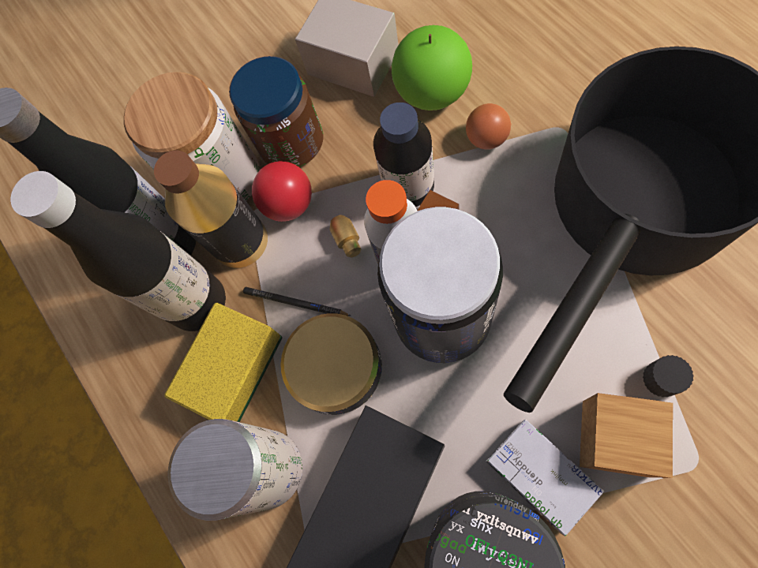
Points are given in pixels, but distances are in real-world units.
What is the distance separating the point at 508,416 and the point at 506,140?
10.60 inches

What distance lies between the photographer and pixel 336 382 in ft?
1.598

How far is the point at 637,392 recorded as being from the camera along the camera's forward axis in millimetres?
489

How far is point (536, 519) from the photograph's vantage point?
35.7cm

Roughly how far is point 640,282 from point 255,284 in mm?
356

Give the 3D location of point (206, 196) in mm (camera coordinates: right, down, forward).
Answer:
(-136, -69, 460)

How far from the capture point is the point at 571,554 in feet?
1.506

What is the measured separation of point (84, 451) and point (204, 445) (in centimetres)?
123.2

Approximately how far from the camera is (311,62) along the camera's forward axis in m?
0.604

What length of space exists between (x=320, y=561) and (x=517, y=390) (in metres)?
0.203

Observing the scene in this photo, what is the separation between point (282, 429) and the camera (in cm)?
51.6

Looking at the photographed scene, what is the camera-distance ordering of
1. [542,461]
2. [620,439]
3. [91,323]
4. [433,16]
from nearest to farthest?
[620,439], [542,461], [91,323], [433,16]

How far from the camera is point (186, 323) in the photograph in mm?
529

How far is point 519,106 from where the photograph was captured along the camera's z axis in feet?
1.927

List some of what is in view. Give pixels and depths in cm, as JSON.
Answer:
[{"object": "can", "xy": [232, 469], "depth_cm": 38.9}, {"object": "plug", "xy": [345, 235], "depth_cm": 54.1}]

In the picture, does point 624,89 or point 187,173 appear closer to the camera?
point 187,173

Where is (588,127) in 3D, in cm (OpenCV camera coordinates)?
(20.0, -14.9, 55.4)
